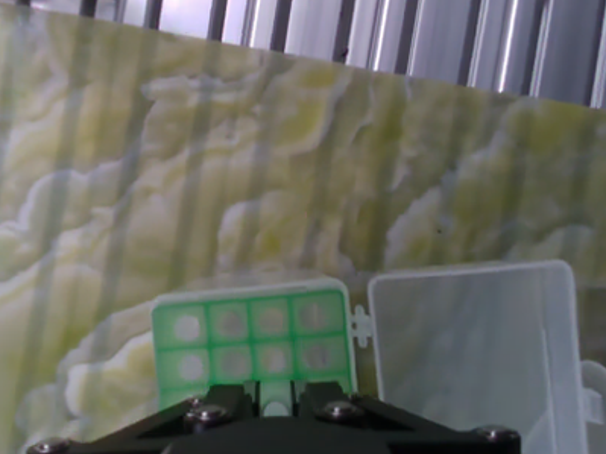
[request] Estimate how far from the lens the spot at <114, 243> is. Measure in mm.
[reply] approx. 422 millimeters
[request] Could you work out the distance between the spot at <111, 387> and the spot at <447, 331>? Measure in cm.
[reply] approx. 20.9 centimeters
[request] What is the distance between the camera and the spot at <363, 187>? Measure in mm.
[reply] approx. 428 millimeters
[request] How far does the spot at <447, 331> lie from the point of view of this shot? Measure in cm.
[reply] approx. 42.5 centimeters
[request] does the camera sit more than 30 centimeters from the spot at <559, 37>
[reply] yes
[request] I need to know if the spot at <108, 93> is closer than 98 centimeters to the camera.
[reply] yes
